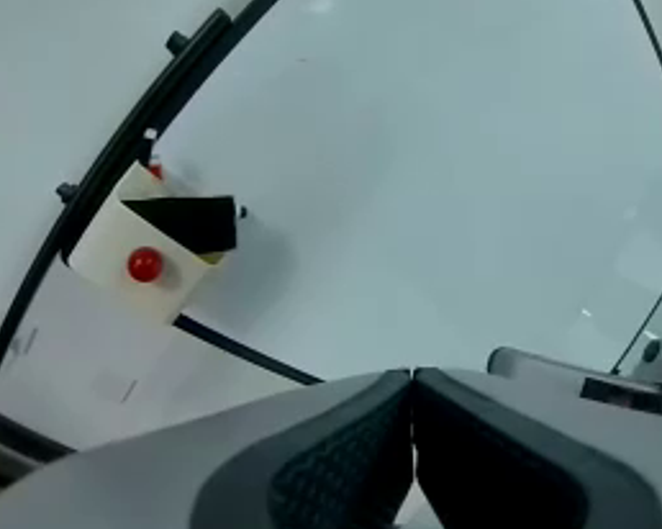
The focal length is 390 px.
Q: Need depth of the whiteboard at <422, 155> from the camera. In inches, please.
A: 19.0 in
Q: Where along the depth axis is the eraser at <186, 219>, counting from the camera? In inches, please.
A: 14.0 in
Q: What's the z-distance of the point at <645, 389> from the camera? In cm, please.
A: 17.6 cm
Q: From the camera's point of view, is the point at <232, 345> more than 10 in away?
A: Yes
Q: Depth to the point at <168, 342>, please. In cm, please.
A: 90.6 cm
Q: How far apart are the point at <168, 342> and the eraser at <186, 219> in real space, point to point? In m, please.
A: 0.644 m
